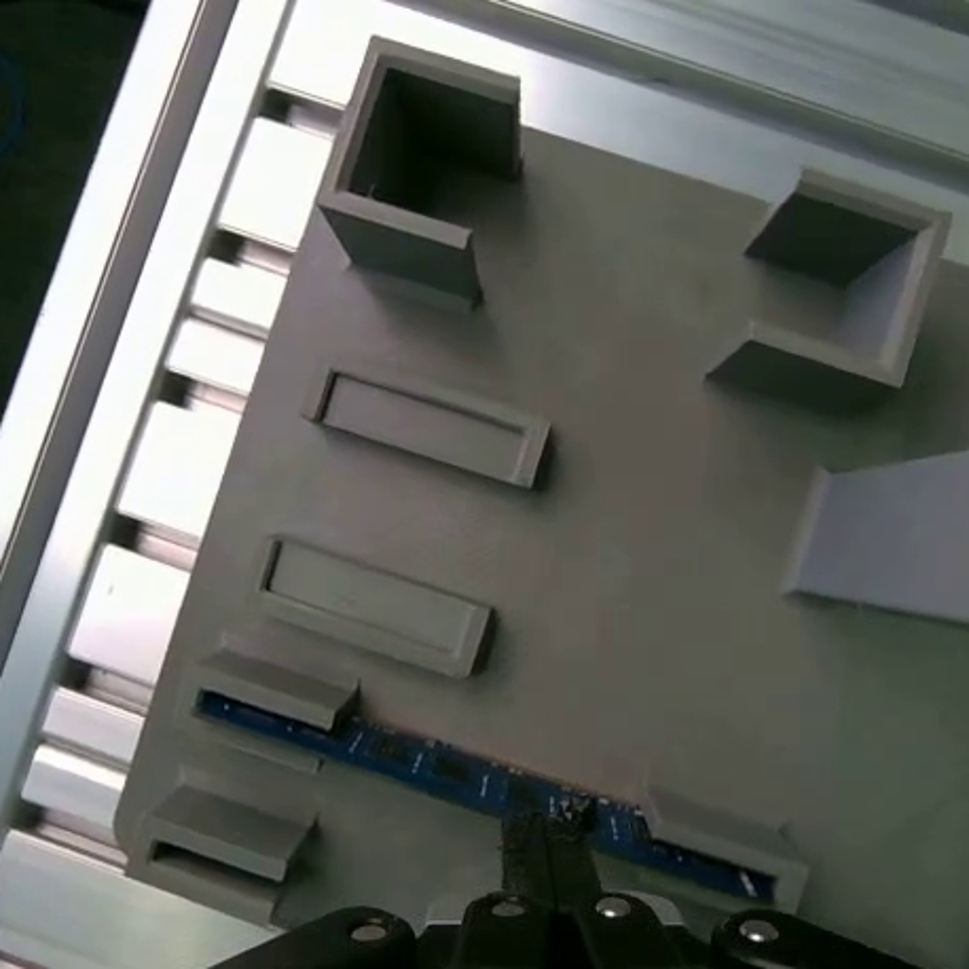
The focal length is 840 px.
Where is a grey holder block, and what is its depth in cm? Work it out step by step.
Pixel: (845, 254)
Edges: (800, 401), (862, 188)
Size in the image = √((862 − 800)² + (401 − 188)²) = 222 px
Physical size ≈ 4.8 cm
Distance from the camera = focal length × physical size / size in the image = 840 × 4.8 / 222 = 18.2 cm
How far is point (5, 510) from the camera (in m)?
0.219
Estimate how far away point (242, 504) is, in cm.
21.1
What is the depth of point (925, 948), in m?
0.206
